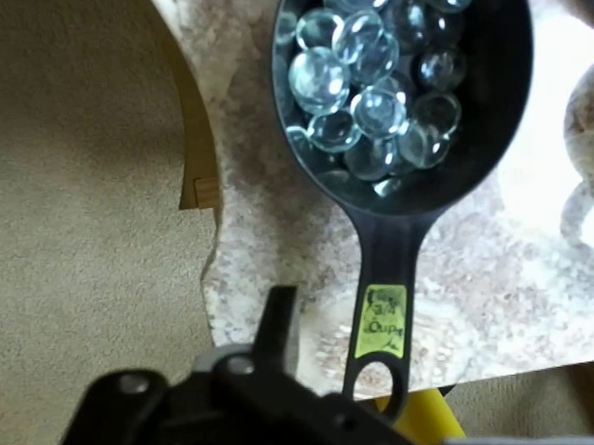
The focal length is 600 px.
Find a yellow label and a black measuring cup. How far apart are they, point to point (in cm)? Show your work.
Yellow label: at (381, 330), depth ≈ 20.1 cm
Black measuring cup: at (392, 218), depth ≈ 19.0 cm
Difference in the image plane ≈ 3.7 cm
Depth difference = 20.1 - 19.0 = 1.1 cm
Distance = sqrt(difference in the image plane^2 + depth difference^2) = sqrt(3.7^2 + 1.1^2) = 3.9 cm
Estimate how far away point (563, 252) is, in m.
0.247
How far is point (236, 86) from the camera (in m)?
0.209
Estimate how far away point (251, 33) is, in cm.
20.5
